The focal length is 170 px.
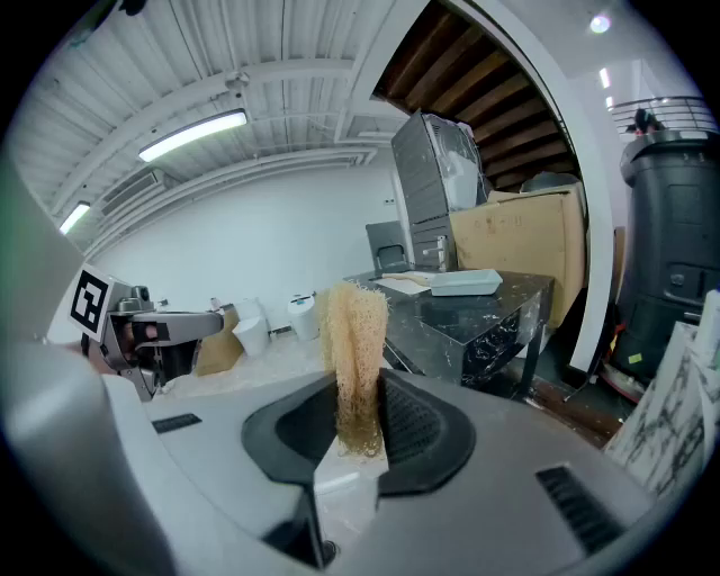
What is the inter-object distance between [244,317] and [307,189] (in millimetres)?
2249

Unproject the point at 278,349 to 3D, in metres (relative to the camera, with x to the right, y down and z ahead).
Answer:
(-1.159, 0.869, 2.122)

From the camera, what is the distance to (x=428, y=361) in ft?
1.147

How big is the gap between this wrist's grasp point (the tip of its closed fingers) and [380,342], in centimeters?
2.9

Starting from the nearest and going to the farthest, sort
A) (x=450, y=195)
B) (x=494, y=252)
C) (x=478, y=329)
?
(x=478, y=329)
(x=494, y=252)
(x=450, y=195)

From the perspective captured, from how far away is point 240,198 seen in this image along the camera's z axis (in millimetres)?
2161

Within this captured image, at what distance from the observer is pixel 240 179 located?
2.027m

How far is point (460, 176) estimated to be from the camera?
0.979 metres

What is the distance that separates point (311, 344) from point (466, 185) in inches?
93.49

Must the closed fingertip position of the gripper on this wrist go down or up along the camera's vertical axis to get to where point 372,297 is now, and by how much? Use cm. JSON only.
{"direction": "up", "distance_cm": 4.6}

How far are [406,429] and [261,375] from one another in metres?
2.119

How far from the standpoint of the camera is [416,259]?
4.996 feet

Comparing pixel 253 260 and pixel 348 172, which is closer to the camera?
pixel 253 260

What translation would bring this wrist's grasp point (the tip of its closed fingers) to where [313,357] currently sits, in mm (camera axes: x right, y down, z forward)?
(-572, 780, 1760)

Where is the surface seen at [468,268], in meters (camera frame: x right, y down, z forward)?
(0.524, -0.089, 0.760)

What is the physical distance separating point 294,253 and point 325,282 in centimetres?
68.2

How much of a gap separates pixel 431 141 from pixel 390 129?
5.221 ft

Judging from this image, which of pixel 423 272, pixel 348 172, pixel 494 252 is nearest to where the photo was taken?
pixel 494 252

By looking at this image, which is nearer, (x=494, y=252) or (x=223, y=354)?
(x=494, y=252)

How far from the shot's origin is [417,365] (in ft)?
1.301

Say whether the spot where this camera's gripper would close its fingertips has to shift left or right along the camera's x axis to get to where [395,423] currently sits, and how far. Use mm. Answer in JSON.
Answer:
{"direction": "right", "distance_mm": 25}

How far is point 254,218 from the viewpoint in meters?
2.275

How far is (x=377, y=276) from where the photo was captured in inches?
39.67

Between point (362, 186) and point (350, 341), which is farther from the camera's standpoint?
point (362, 186)

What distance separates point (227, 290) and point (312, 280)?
1.373 metres

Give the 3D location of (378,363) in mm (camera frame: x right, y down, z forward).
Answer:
(9, 44, 92)

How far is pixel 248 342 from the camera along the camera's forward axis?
6.478 feet
